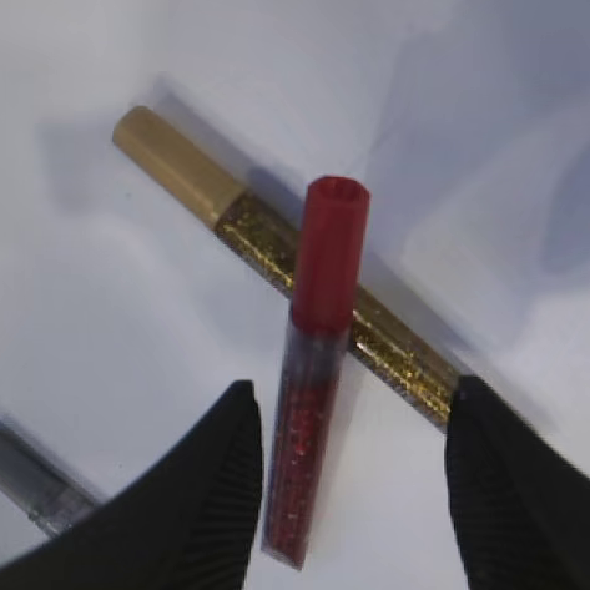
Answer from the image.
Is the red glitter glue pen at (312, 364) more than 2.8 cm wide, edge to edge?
No

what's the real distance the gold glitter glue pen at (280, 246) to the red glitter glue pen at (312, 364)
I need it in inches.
~1.1 in

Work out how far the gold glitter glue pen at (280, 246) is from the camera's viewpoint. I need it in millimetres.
The depth is 145 mm.

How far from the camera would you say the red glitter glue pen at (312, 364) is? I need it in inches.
I'd say 5.5 in.

